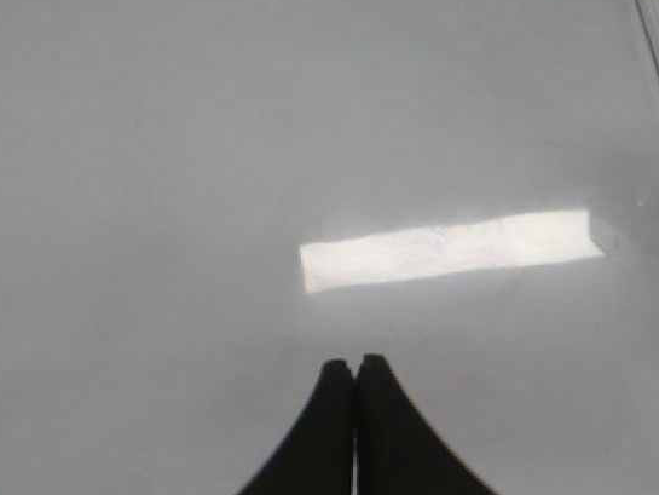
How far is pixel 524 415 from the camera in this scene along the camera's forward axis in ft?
0.553

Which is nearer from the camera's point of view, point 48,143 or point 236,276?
point 236,276

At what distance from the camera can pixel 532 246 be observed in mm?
187

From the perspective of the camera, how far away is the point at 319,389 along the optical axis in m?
0.099

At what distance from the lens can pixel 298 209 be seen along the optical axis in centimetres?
20.9

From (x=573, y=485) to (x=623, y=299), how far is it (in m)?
0.056

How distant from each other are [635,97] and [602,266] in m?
0.064

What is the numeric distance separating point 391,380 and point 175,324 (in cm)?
11.8

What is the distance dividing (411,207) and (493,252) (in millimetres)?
32

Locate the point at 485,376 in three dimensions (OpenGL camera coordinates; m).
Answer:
(0.046, -0.038, -0.175)

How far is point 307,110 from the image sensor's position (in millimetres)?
225

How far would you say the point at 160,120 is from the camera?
0.774ft

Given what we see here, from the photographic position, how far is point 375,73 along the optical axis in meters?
0.226

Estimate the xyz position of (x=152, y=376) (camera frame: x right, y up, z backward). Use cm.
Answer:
(-5.7, -4.2, -19.5)

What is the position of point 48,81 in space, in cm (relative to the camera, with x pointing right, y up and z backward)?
(-11.7, 6.9, -25.4)

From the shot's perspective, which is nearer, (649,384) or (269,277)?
(649,384)

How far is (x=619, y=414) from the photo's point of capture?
16.4 cm

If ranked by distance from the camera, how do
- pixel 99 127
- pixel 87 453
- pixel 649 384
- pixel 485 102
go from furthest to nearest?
pixel 99 127 > pixel 485 102 > pixel 87 453 > pixel 649 384

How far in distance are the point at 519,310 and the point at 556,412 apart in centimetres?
3.1

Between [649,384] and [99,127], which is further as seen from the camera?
[99,127]

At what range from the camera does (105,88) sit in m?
0.247

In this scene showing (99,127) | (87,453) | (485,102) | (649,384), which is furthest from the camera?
(99,127)
